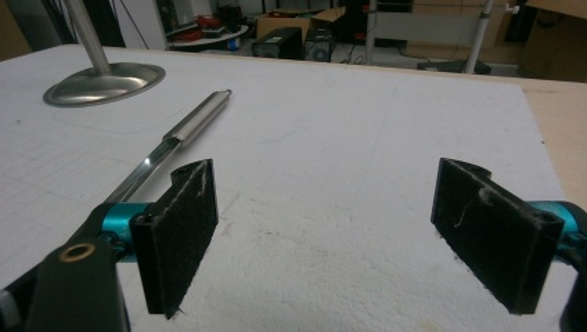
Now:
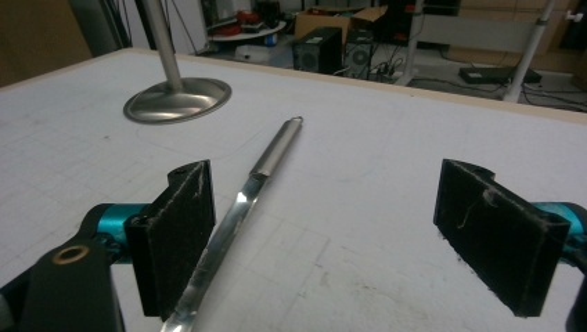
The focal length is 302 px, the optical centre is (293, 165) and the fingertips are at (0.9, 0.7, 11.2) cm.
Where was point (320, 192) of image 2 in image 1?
[237, 154]
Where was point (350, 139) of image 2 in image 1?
[278, 107]
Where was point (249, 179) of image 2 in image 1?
[161, 143]
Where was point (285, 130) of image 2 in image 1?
[210, 101]
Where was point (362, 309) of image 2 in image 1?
[261, 253]
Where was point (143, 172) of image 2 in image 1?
[52, 149]
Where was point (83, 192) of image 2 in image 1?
out of view
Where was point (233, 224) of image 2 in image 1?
[133, 185]
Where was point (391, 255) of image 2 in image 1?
[300, 202]
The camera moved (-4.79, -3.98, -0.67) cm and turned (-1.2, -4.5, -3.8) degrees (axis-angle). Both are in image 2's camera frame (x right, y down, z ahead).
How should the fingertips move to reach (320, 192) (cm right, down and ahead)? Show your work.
In image 1: (237, 154)
Lens distortion: small
Without the rotation = (237, 154) rotated by (1.2, 4.5, 3.8) degrees = (262, 145)
Shift in x = 262 − 320 = -58 px
Pixels from centre = 262 − 293 = -31 px
Depth = (focal length × move right − pixels from centre × move ahead) ÷ shift = (302 × (-4.79) − (-31) × (-0.67)) ÷ (-58) = (-1446.58 − 20.77) ÷ (-58) = -1467.35 ÷ (-58) = 25.3 cm
Right of the camera = (x − centre x) × depth ÷ focal length = (320 − 293) × 25.3 ÷ 302 = 2.3 cm
Down from the camera = (y − centre y) × depth ÷ focal length = (192 − 165) × 25.3 ÷ 302 = 2.3 cm
Offset = (right, down, depth) − fingertips = (2.3, 2.3, 25.3) − (0.9, 0.7, 11.2) = (1.4, 1.6, 14.1) cm
Would closing now pinch that exact spot? no
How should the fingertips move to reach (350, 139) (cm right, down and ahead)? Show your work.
In image 1: (278, 107)
Lens distortion: small
Without the rotation = (278, 107) rotated by (1.2, 4.5, 3.8) degrees = (306, 100)
Shift in x = 306 − 350 = -44 px
Pixels from centre = 306 − 293 = 13 px
Depth = (focal length × move right − pixels from centre × move ahead) ÷ shift = (302 × (-4.79) − 13 × (-0.67)) ÷ (-44) = (-1446.58 − (-8.71)) ÷ (-44) = -1437.87 ÷ (-44) = 32.7 cm
Right of the camera ≈ 6.3 cm
Down from the camera ≈ -2.9 cm
Offset = (right, down, depth) − fingertips = (6.3, -2.9, 32.7) − (0.9, 0.7, 11.2) = (5.4, -3.6, 21.5) cm
Would closing now pinch that exact spot? no
